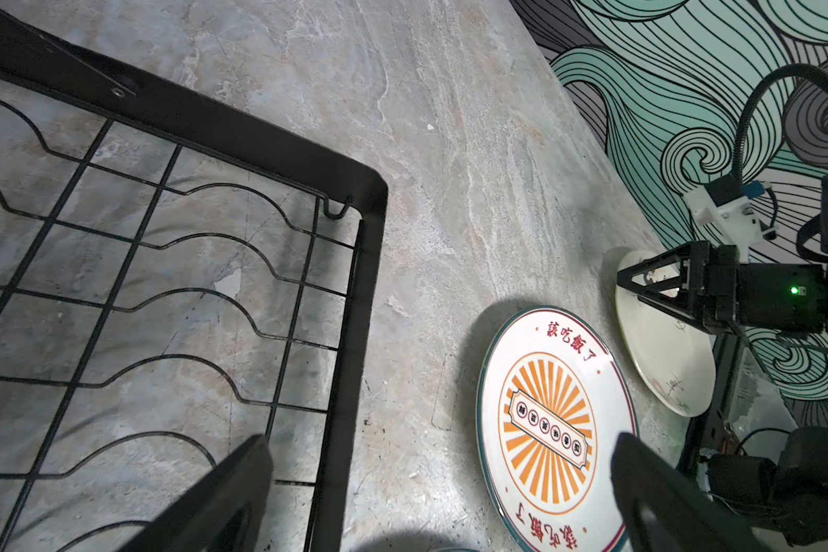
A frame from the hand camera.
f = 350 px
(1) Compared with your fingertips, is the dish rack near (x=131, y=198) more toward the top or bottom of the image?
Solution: top
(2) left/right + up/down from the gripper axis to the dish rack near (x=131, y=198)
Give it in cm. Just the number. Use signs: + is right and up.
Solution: -18.9, 1.4
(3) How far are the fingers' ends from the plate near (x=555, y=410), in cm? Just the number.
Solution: 27.7
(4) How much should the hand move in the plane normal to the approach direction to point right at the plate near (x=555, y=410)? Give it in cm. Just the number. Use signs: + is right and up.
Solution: 10.7, -19.3
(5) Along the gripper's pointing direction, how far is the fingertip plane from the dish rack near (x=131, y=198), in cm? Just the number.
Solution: 14.1
